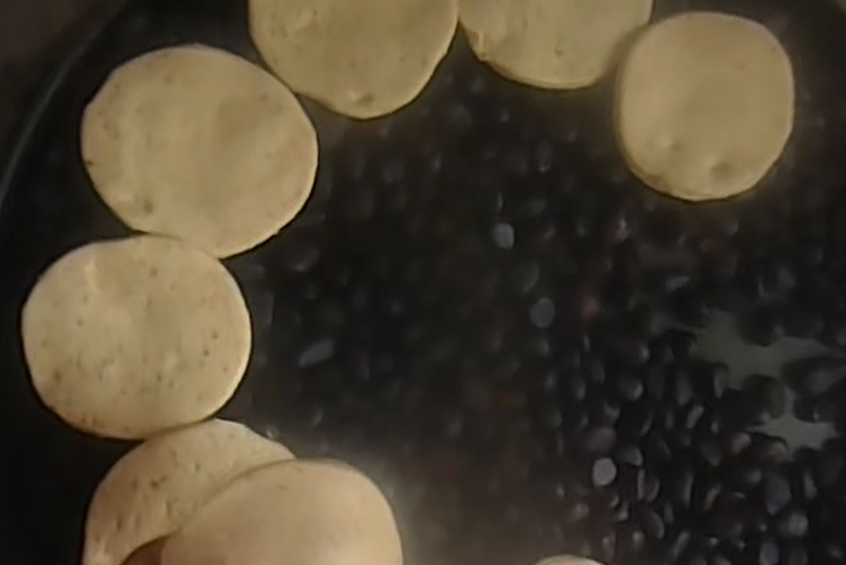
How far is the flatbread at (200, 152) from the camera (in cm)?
49.5
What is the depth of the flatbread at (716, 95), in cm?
53.9
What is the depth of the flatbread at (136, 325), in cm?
47.0
